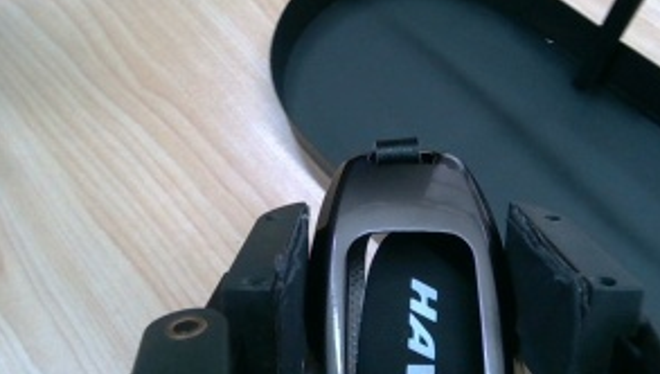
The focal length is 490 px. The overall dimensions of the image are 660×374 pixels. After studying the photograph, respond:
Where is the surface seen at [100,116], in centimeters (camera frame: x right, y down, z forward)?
(-13.8, -4.2, 30.7)

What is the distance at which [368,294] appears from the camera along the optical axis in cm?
9.0

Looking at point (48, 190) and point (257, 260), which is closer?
point (257, 260)

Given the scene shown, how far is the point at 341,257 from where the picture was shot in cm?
9.1

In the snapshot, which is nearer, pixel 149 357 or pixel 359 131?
pixel 149 357

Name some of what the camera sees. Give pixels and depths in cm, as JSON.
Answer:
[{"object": "black oval tray", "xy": [521, 113], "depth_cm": 27.0}, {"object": "thin black post", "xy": [622, 16], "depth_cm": 21.7}, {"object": "glossy dark key fob", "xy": [413, 316], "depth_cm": 8.7}]

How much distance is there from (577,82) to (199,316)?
26.5cm

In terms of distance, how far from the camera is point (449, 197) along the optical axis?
0.325 ft

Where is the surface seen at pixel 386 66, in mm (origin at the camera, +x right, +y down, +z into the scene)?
(34, -72, 294)

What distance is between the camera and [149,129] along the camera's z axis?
29.9 centimetres

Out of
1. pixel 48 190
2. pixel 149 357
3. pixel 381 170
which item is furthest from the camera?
pixel 48 190

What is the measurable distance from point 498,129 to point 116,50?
24.3 centimetres

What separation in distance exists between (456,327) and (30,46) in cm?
35.2

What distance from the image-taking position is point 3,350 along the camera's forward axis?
256 millimetres

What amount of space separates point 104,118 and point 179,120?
4.7cm

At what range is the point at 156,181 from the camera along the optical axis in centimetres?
28.4

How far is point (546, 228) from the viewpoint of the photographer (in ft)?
0.284

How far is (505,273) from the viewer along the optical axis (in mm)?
91
